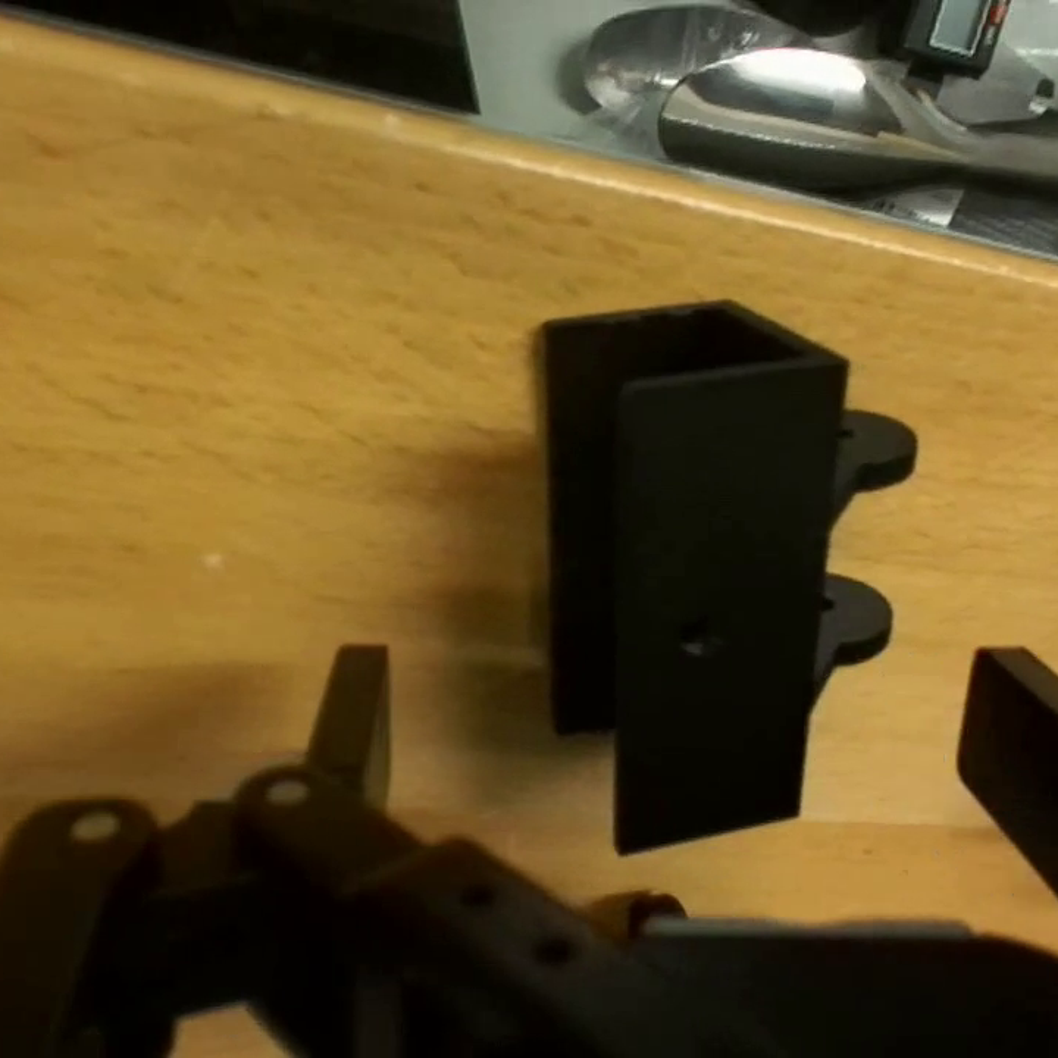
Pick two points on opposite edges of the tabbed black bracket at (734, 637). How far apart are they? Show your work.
Physical size ≈ 8.0 cm
Edges: (726, 302), (740, 827)
Size in the image = √((740 − 726)² + (827 − 302)²) = 525 px
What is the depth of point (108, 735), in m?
0.174
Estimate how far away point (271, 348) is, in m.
0.154
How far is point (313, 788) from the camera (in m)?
0.116
